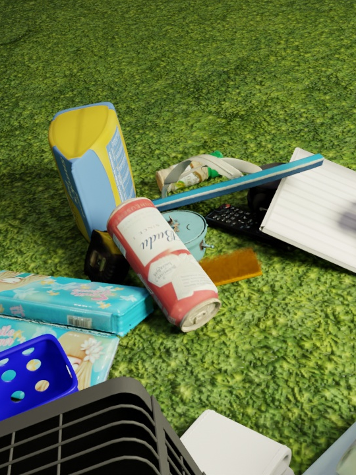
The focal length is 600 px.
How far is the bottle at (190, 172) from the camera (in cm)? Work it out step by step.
Opposite edges: (155, 179), (223, 156)
True span ≈ 11.4 cm
Apparent span = √((223 - 155)² + (179 - 156)²) = 72 px
Depth = focal length · true span / apparent span = 600 · 11.4 / 72 = 95.0 cm
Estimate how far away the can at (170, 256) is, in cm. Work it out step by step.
Opposite edges: (123, 202), (205, 323)
True span ≈ 17.3 cm
Apparent span = √((205 - 123)² + (323 - 202)²) = 146 px
Depth = focal length · true span / apparent span = 600 · 17.3 / 146 = 71.1 cm
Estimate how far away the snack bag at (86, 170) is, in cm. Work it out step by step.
Opposite edges: (68, 108), (105, 231)
True span ≈ 18.4 cm
Apparent span = √((105 - 68)² + (231 - 108)²) = 128 px
Depth = focal length · true span / apparent span = 600 · 18.4 / 128 = 86.2 cm
